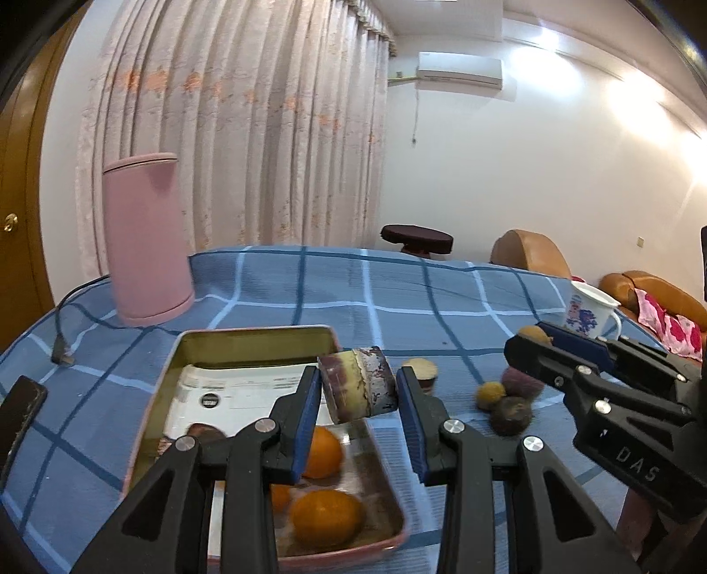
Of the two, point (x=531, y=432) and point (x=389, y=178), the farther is point (x=389, y=178).
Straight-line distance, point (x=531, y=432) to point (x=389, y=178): 263 centimeters.
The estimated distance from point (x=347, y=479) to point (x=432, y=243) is 204 centimeters.
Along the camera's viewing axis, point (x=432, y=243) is 201 centimeters out.
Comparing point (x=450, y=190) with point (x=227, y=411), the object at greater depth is point (x=450, y=190).
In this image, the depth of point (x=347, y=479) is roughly 16 centimeters.
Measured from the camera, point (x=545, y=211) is 198 centimeters away.
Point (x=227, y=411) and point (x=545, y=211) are 276 centimeters apart.
